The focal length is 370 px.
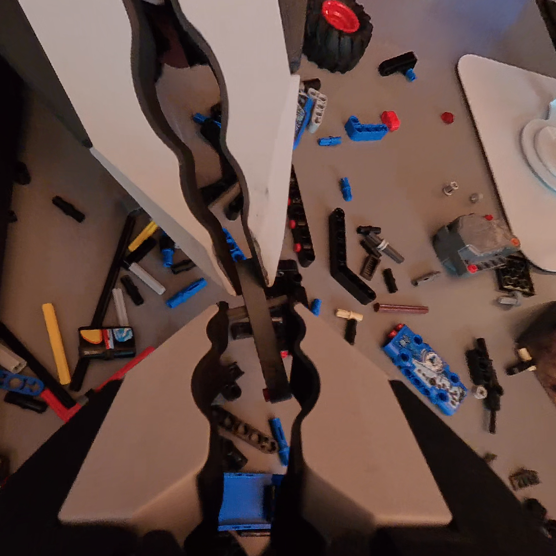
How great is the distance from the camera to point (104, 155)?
0.115 meters

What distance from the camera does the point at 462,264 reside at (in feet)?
0.858

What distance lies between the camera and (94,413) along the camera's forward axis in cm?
7.6

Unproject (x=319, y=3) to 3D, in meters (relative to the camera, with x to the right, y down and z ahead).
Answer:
(0.027, -0.192, 0.310)

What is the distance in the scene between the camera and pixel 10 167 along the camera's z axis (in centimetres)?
18.0

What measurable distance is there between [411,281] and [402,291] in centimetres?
1.2

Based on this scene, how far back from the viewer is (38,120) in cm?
21.2

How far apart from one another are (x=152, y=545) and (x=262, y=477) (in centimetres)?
12.6

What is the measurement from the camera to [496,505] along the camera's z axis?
0.203ft

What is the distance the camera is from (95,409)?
0.077 meters

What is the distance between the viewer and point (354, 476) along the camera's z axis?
0.065 meters

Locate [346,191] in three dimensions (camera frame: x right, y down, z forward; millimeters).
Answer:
(44, -54, 266)

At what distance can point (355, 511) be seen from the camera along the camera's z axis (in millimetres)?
59

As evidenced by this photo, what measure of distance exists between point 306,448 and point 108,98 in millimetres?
107

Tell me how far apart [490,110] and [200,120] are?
27.6 cm

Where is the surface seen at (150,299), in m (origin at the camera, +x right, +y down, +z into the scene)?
(-0.066, 0.013, 0.188)
